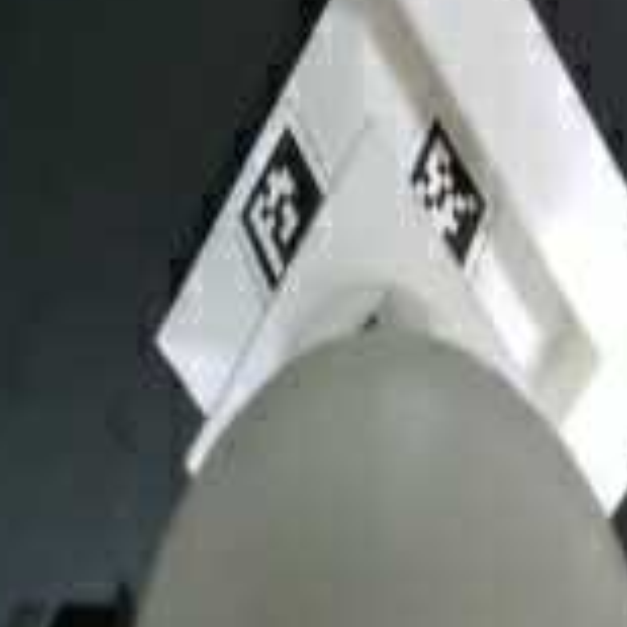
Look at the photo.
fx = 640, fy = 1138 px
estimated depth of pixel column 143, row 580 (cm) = 20.8
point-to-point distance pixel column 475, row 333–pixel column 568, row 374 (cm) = 5.6
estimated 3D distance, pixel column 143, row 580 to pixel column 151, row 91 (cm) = 8.8
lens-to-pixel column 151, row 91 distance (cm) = 18.6
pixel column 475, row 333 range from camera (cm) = 12.9
